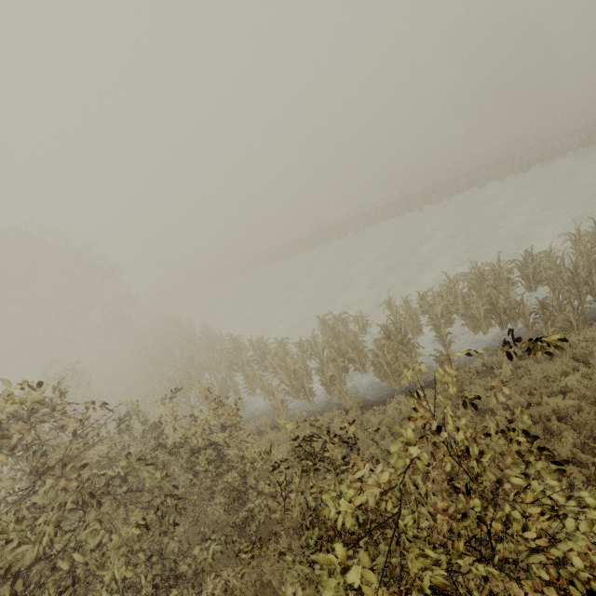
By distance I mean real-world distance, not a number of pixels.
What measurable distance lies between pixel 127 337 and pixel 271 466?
101 feet

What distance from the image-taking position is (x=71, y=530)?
13.2 feet

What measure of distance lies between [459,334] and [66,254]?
32556 millimetres

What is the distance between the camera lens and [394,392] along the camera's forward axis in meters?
9.96

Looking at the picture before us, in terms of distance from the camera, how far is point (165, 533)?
5004mm

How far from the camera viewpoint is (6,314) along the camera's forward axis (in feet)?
86.9

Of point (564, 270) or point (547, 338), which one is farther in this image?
point (564, 270)

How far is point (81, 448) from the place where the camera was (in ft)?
19.7

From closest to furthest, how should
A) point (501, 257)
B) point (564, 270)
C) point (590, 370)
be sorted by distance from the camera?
point (590, 370)
point (564, 270)
point (501, 257)

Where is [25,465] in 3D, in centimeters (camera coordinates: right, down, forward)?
(-517, 317, 565)

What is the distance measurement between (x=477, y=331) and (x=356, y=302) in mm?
8765

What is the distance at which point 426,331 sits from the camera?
12711mm

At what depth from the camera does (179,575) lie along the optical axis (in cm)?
504

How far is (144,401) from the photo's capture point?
679 inches

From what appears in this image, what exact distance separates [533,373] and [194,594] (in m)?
9.14

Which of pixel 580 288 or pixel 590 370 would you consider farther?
pixel 580 288

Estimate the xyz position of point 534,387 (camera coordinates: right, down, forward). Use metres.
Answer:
(6.21, 2.36, 7.84)

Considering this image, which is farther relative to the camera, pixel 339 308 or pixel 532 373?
pixel 339 308

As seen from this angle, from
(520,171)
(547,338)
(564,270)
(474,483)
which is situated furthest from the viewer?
(520,171)

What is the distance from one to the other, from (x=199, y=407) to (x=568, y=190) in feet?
87.7
